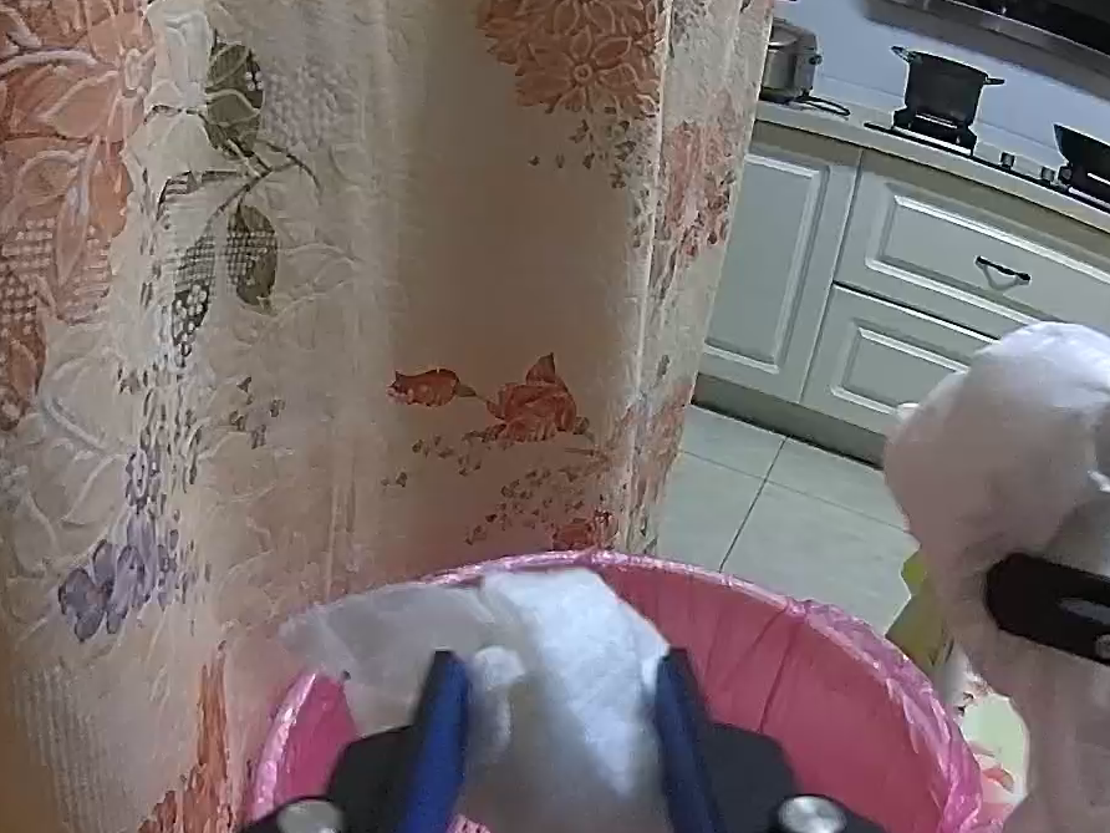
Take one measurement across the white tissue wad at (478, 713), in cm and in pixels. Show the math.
Physical size ≈ 3.8 cm
Opposite edges: (474, 585), (483, 823)
Apparent size = √((483 - 474)² + (823 - 585)²) = 238 px
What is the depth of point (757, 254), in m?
1.67
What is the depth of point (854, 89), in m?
1.81
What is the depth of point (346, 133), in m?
0.20
